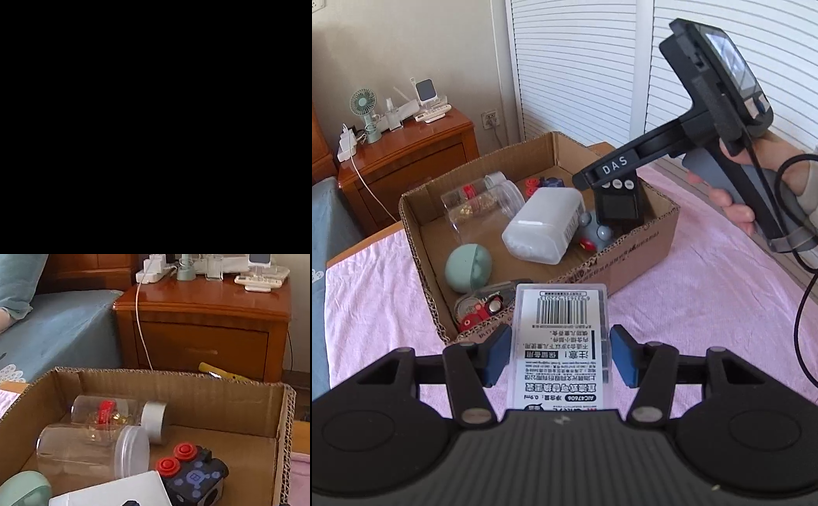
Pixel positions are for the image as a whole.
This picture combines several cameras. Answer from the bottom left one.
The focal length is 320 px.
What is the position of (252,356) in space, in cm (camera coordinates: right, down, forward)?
(25.8, -6.8, 83.8)

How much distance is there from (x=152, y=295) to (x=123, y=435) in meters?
0.703

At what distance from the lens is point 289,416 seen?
0.226m

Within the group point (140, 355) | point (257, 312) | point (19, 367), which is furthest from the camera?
point (140, 355)

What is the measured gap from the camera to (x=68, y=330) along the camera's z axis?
0.812 metres

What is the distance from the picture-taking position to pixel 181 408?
30.9 cm

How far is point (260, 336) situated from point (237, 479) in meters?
0.605

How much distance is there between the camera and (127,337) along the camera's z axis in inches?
36.51

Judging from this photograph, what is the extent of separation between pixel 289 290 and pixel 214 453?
29.98 inches

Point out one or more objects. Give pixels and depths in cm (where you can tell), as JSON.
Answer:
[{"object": "cardboard box", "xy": [281, 450]}, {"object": "white box", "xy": [83, 503], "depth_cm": 19.7}, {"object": "nightstand", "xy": [203, 311], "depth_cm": 79.9}, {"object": "egg", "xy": [21, 499], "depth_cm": 23.2}, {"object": "bed", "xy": [4, 342], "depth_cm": 81.7}]

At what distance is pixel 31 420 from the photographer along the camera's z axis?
0.315 metres

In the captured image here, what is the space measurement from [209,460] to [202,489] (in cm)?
3.4

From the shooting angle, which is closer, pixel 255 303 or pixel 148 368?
pixel 255 303

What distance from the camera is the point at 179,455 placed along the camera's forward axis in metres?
0.249

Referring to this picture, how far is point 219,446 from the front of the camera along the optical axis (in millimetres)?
292

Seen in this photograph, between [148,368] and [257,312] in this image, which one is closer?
[257,312]

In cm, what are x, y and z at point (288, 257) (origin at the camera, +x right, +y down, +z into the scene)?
(44.4, -44.6, 100.6)

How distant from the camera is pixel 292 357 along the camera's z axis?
1.197 meters
